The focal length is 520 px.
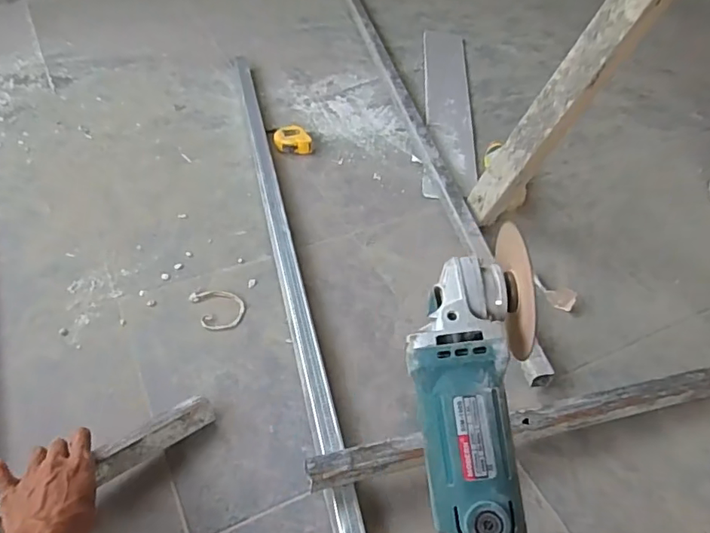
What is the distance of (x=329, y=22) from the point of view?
1.57 meters

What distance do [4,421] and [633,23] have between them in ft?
3.15

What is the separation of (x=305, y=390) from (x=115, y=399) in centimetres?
25.1

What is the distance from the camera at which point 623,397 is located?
67.8cm

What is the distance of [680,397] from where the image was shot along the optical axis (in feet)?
2.31

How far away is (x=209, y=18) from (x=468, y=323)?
1456 mm

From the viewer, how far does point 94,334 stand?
75.4 centimetres

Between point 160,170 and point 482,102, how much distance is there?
775 mm

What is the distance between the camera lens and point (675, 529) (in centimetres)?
59.6

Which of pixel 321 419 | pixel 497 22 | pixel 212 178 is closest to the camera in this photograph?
pixel 321 419

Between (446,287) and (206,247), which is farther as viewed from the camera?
(206,247)

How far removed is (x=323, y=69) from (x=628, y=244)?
840 mm

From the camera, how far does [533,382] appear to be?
2.339ft

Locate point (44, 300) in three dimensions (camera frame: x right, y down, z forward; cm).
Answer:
(-46.7, 5.5, 78.5)

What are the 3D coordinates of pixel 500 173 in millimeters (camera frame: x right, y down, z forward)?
(251, -155, 922)

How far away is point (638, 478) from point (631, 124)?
3.134 ft

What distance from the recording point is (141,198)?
97.9cm

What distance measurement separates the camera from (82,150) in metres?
1.06

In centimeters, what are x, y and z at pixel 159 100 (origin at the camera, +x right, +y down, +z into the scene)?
(-43.4, -36.0, 121.2)

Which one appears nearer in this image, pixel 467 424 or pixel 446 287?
pixel 467 424

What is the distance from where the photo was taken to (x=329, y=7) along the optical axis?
1.63 metres

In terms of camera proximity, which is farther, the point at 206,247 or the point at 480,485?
the point at 206,247

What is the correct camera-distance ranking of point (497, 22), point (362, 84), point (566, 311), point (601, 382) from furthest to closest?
point (497, 22), point (362, 84), point (566, 311), point (601, 382)
